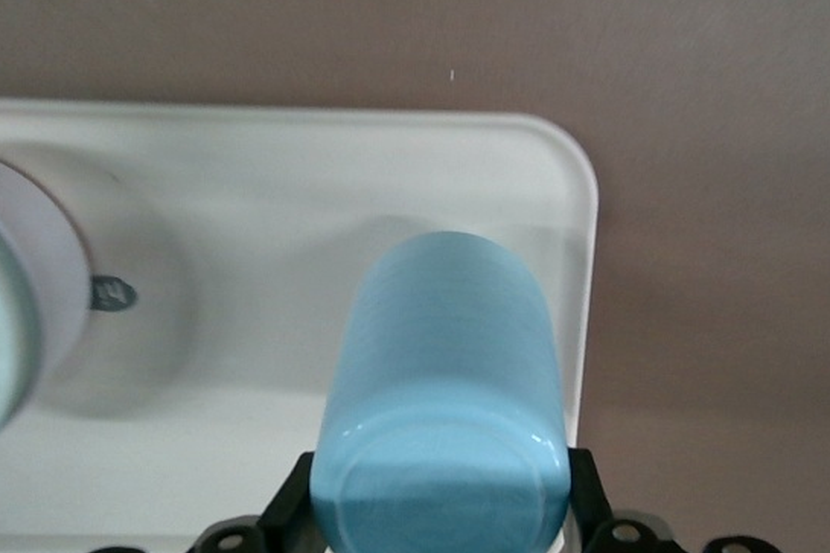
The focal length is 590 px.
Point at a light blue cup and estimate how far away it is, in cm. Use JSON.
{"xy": [440, 479], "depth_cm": 12.7}
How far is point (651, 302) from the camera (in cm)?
25.5
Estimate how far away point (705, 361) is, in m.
0.26
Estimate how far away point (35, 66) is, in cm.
21.8
